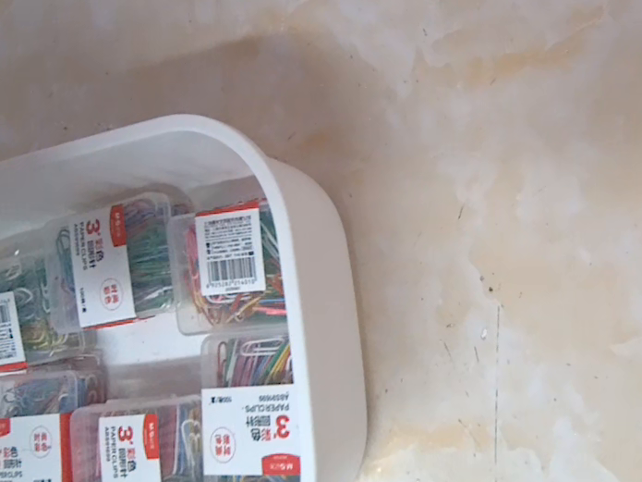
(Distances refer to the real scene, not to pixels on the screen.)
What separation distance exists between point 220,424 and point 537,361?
13.4cm

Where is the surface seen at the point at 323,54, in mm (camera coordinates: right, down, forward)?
(4, -81, 292)

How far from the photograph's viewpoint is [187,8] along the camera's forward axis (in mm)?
334

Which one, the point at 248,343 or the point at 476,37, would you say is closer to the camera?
the point at 476,37

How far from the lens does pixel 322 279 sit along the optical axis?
0.24 meters

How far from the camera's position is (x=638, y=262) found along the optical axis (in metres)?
0.22

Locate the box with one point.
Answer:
(334,323)

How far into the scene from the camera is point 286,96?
0.989 feet

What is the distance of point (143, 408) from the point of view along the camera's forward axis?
308 mm

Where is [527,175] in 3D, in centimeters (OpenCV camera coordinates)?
(8.5, -2.5, 24.0)

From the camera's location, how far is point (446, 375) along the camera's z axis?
256 mm

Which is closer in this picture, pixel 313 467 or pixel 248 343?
pixel 313 467

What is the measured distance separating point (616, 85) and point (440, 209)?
86 millimetres

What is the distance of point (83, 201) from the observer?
325 mm

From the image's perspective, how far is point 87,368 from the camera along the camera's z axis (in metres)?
0.35

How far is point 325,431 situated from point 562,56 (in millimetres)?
161

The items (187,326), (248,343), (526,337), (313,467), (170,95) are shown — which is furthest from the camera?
(170,95)

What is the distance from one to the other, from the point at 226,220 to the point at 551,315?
14.2 centimetres
